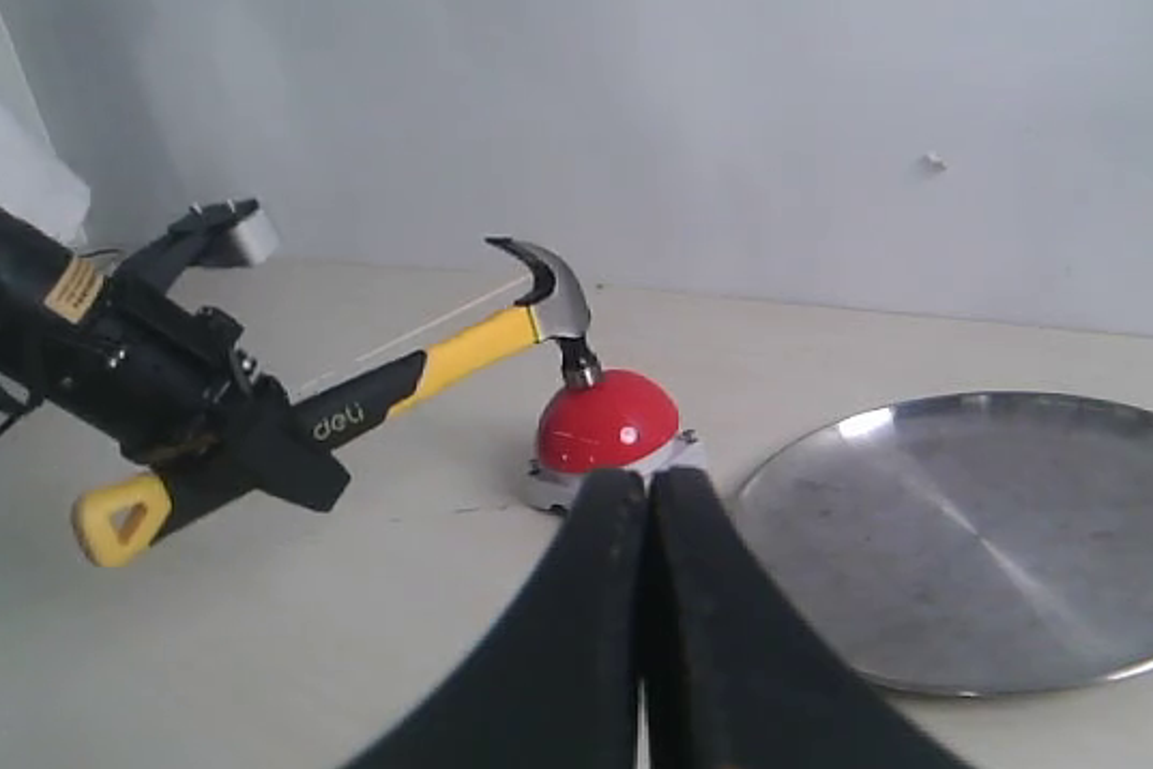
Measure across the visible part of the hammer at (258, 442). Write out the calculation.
Actual size ~ 28.8 cm
Edges: (73, 528), (583, 292)
Size in pixels = sqrt((583 - 73)**2 + (528 - 292)**2) = 562 px
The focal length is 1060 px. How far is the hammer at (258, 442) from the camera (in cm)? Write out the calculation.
Depth = focal length * actual size / size in pixels = 1060 * 28.8 / 562 = 54.3 cm
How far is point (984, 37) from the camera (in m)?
0.716
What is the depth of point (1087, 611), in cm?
47.3
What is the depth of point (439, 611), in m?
0.585
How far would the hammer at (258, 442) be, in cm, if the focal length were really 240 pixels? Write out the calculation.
Depth = focal length * actual size / size in pixels = 240 * 28.8 / 562 = 12.3 cm
